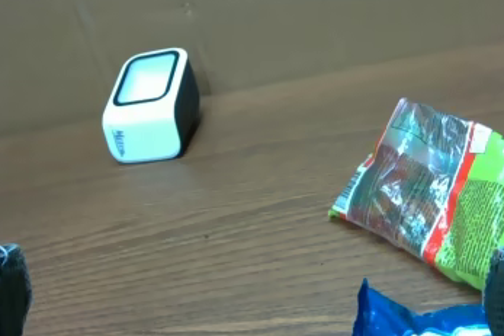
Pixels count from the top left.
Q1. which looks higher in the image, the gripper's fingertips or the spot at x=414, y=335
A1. The gripper's fingertips.

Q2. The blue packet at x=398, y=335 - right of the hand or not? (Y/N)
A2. Y.

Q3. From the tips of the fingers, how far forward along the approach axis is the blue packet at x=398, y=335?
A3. Approximately 0.089 metres.

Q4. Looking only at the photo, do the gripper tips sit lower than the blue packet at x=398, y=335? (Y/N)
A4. N.

